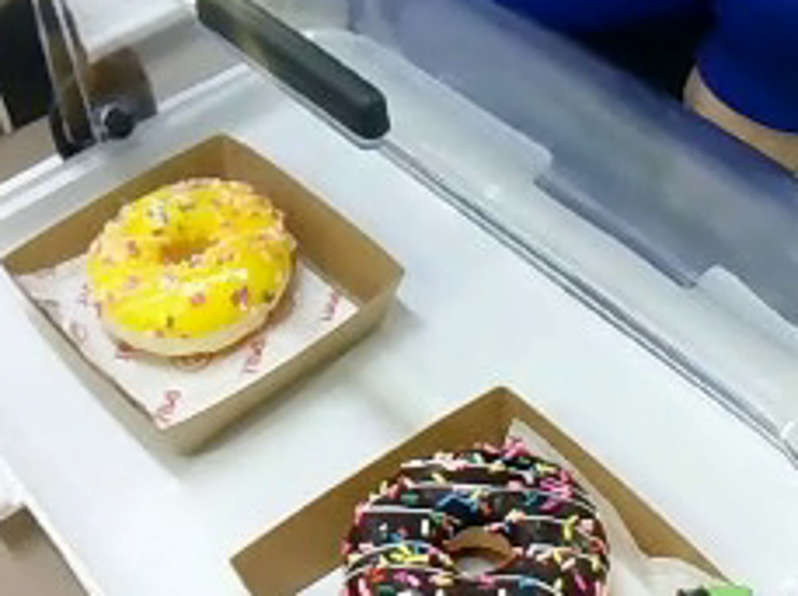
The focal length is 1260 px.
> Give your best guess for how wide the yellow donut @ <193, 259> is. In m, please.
Approximately 0.091 m.
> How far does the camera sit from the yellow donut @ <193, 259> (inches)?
It's about 21.7 in away.
